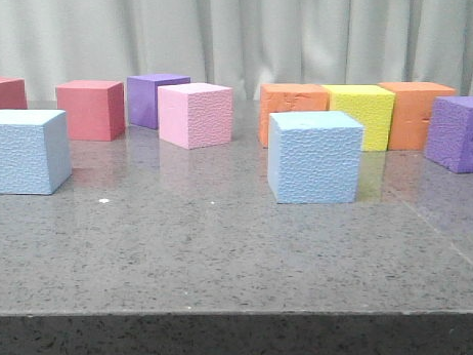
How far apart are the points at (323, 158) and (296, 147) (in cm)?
2.2
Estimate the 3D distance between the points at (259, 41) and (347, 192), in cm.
52.3
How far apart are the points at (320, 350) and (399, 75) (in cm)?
71.8
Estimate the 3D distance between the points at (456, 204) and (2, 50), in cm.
71.9
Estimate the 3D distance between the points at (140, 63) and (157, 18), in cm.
8.4
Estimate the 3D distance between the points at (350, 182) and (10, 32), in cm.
66.5
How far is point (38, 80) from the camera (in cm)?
85.0
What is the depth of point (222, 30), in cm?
79.0
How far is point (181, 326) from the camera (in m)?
0.258
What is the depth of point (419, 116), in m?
0.521
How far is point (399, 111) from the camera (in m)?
0.520
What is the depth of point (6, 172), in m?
0.409
